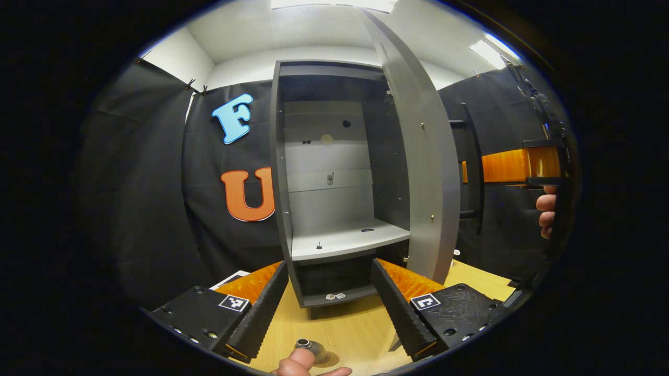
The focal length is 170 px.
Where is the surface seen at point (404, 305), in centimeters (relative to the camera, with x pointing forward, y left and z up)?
(7.2, -4.4, -8.0)

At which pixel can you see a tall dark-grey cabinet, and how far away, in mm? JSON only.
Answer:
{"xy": [334, 172], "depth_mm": 663}

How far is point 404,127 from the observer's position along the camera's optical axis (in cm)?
41.2

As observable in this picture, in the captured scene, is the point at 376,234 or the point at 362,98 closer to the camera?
the point at 376,234

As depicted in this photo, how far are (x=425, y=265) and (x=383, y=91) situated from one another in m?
0.641

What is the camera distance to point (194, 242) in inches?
25.18

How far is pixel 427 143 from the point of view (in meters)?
0.336

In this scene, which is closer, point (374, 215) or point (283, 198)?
point (283, 198)

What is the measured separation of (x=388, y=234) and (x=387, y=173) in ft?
0.794

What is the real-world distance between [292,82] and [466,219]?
1.212m

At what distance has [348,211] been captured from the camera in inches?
26.48

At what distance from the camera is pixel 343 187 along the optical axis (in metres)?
0.668

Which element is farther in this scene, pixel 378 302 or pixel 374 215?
pixel 374 215

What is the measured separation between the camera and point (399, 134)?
45.4cm

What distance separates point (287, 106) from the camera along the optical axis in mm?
633

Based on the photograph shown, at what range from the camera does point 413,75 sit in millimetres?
304

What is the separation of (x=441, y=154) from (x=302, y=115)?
0.575m

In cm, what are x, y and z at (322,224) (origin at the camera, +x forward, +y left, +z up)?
(64.7, 3.8, -15.4)
